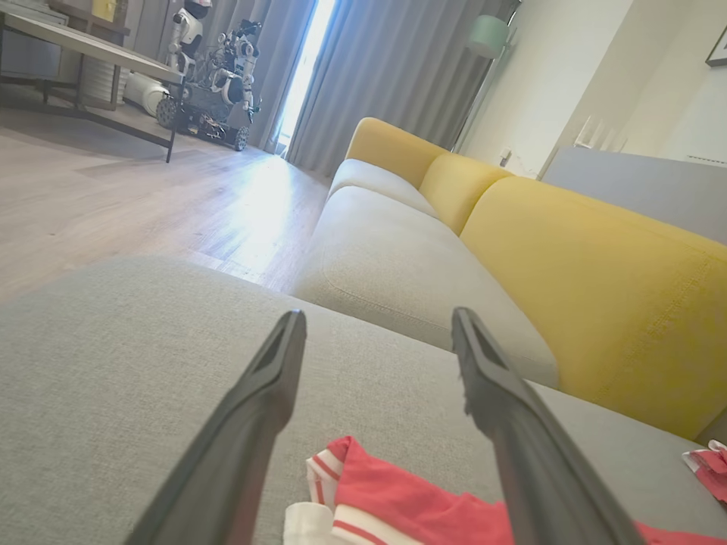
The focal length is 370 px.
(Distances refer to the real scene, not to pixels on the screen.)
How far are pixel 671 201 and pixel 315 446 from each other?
1.283 metres

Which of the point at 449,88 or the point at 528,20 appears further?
the point at 449,88

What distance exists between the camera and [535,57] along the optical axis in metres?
2.459

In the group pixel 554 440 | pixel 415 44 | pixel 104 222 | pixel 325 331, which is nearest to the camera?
pixel 554 440

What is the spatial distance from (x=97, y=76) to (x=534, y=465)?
335.7cm

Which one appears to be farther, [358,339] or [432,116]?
[432,116]

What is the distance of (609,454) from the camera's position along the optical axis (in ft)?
1.300

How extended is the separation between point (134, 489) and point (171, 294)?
0.224m

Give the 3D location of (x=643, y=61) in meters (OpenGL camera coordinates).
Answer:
(1.293, 0.978, -1.657)

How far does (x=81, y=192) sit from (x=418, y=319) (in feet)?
4.403

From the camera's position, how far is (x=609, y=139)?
1.776 metres

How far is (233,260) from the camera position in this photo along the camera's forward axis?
4.399ft

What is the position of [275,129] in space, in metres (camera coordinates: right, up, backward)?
(-0.831, 1.347, -3.578)

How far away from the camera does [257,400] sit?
75mm

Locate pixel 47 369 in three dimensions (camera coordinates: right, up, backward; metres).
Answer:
(-0.220, -0.067, -0.254)

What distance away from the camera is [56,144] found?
1.663 metres

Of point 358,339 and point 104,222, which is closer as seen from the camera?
point 358,339

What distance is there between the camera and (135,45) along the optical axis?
308.1cm

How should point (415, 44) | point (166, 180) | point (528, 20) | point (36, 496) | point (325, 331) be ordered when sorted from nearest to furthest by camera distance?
point (36, 496) → point (325, 331) → point (166, 180) → point (528, 20) → point (415, 44)

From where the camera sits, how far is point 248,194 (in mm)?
2139

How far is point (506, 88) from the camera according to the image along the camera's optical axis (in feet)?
9.148

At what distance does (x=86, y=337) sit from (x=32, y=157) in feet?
5.409

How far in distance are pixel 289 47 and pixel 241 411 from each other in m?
3.898
